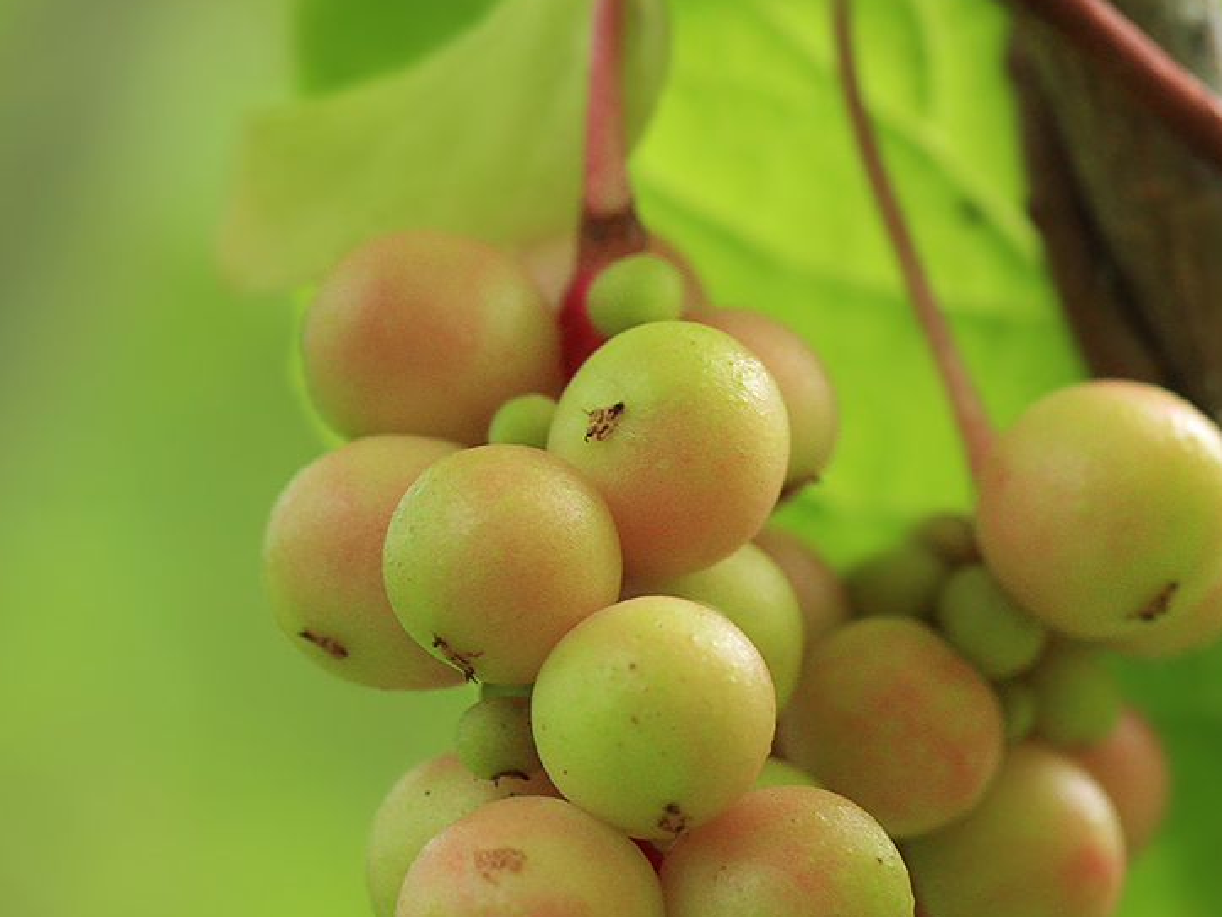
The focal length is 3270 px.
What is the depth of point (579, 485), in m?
0.081
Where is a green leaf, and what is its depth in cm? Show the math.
Pixel: (439, 139)
Endpoints: (218, 252), (659, 22)
Apparent size = sqrt((659 - 218)^2 + (252 - 22)^2) = 497 px
Actual size ≈ 1.5 cm
Depth = focal length * actual size / apparent size = 3270 * 1.5 / 497 = 9.9 cm
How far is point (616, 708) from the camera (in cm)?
7.8
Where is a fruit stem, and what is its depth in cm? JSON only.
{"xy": [903, 238], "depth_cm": 9.9}
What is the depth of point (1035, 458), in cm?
8.7
